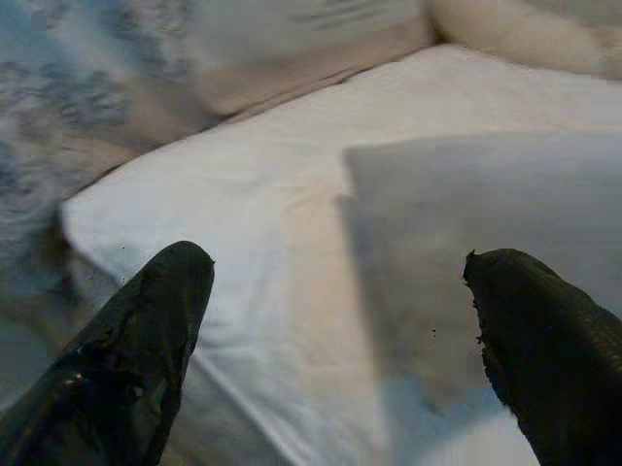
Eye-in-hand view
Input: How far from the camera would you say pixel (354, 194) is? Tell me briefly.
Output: From the lens, pixel (354, 194) is about 38.8 centimeters away.
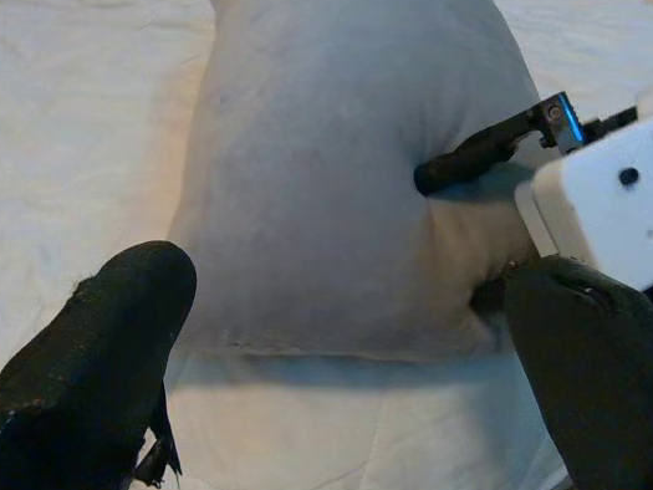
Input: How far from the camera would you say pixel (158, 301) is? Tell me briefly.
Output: From the lens, pixel (158, 301) is about 8.5 centimeters away.
